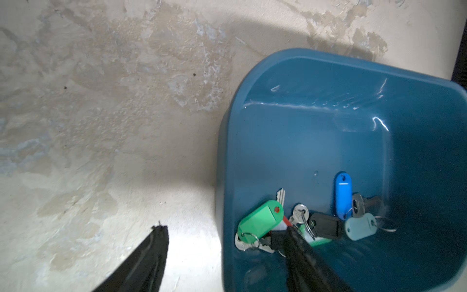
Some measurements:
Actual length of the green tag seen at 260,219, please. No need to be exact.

5 cm, roughly.

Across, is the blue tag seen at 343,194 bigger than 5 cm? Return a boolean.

False

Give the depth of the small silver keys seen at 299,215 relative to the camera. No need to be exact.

The small silver keys seen at 299,215 sit about 17 cm away.

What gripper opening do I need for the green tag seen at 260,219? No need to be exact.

Maybe 2 cm.

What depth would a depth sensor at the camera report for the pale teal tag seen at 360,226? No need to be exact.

Roughly 18 cm from the viewpoint.

